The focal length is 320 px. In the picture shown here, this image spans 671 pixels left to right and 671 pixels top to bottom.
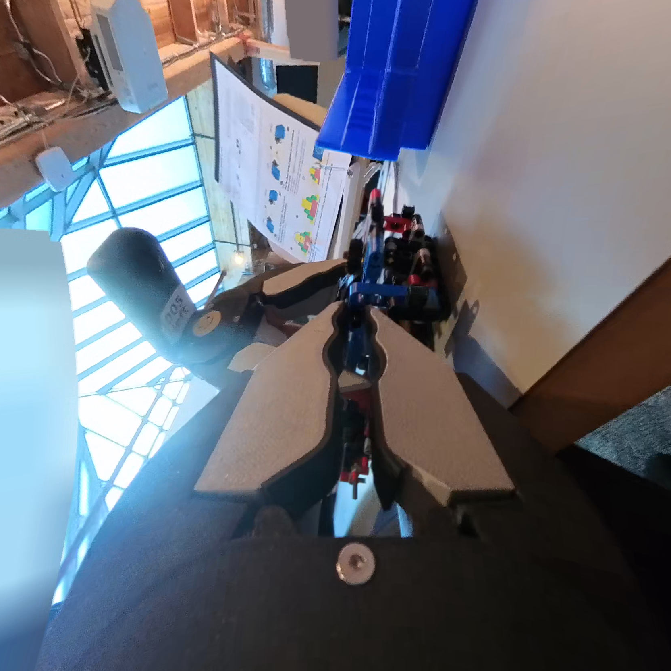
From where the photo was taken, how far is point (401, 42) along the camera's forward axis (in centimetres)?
23.0

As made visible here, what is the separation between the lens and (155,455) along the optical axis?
0.239ft

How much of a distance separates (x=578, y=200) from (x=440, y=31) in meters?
0.232

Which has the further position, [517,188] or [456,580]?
[517,188]

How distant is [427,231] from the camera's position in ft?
0.792

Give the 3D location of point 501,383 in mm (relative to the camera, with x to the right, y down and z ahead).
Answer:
(56, 16, 104)

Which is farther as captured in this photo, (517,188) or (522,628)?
(517,188)

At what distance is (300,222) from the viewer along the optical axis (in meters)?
0.746

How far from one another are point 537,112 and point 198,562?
0.157m

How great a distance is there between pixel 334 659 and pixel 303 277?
23.3 cm

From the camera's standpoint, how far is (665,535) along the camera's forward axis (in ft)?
0.844

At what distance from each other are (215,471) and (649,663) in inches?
2.92

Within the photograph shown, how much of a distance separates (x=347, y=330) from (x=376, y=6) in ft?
1.650

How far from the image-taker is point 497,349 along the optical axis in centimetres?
11.1

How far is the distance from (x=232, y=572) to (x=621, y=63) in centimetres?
13.4

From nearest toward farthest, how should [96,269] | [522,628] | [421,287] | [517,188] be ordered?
1. [522,628]
2. [517,188]
3. [421,287]
4. [96,269]

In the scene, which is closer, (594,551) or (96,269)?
(594,551)

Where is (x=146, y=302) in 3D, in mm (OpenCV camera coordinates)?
(-124, -22, 225)

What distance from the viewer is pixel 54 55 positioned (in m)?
2.779

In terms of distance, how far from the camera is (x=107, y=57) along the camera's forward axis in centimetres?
259.7

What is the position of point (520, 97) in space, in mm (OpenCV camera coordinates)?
(73, -94, 125)

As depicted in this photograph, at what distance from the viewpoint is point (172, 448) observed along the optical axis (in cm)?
7.4

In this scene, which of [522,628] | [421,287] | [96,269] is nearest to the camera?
[522,628]
